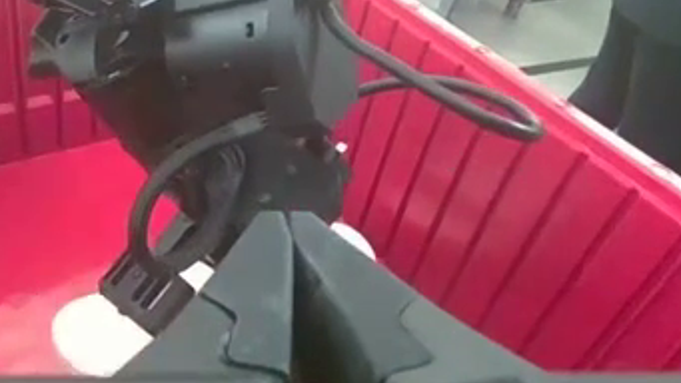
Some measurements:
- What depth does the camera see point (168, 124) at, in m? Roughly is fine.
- 0.30 metres
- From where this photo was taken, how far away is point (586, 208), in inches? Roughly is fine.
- 16 inches
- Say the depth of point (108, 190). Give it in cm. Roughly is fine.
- 55 centimetres
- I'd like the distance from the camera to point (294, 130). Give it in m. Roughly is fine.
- 0.28 metres
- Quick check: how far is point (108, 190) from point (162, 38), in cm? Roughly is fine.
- 32 centimetres
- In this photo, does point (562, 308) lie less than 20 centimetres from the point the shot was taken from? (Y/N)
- N
